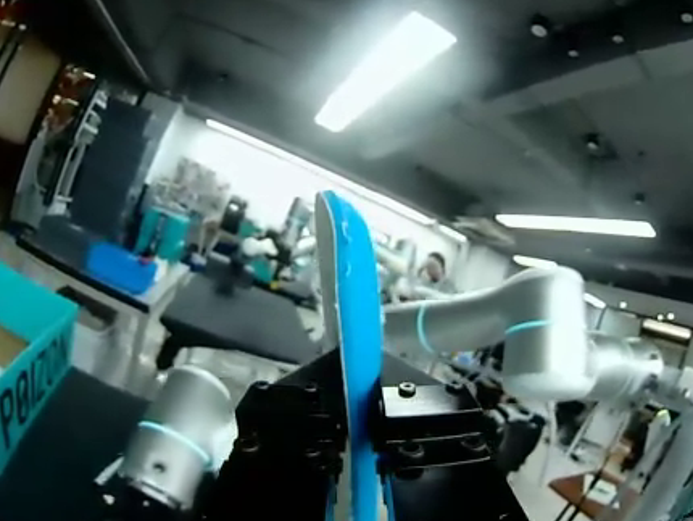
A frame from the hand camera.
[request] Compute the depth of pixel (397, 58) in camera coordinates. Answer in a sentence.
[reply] The camera is separated from pixel (397, 58) by 194.2 centimetres.
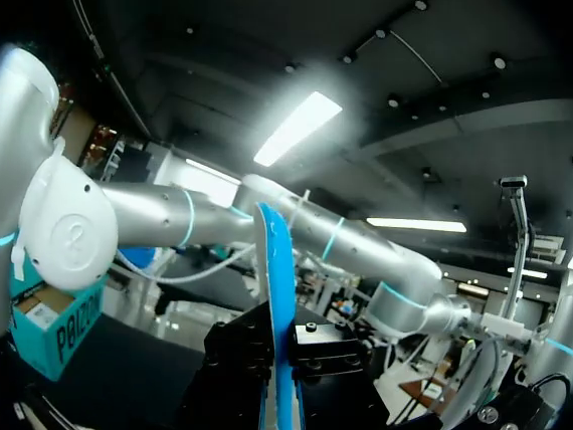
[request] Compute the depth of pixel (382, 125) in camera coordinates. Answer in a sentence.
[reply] The camera is separated from pixel (382, 125) by 237.6 centimetres.
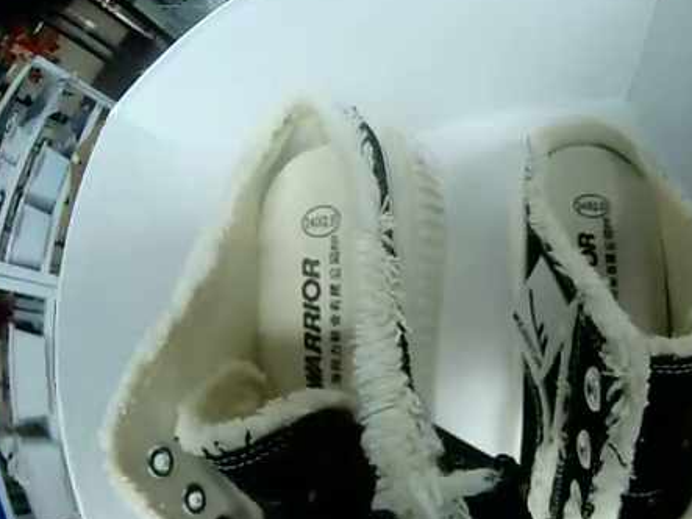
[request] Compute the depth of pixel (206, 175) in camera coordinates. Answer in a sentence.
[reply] The camera is separated from pixel (206, 175) by 20.9 centimetres.
